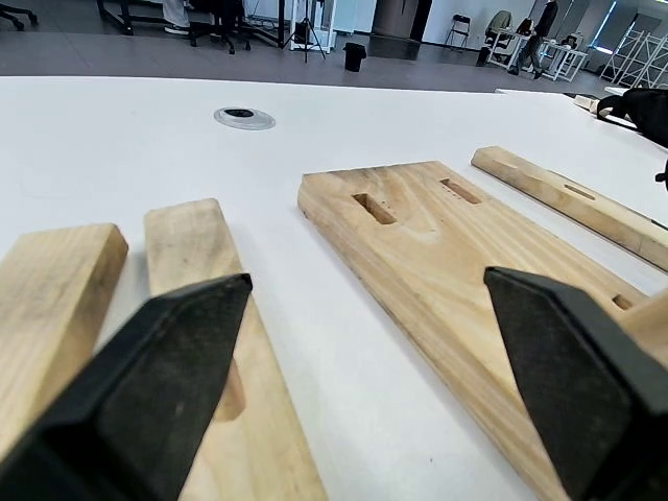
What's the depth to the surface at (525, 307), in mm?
75 mm

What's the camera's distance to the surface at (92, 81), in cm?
33.4 cm

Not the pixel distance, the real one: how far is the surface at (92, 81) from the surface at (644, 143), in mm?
1013 mm

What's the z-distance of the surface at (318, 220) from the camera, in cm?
22.9 cm

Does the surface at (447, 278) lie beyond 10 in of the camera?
no

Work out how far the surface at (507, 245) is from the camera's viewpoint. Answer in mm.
217 mm

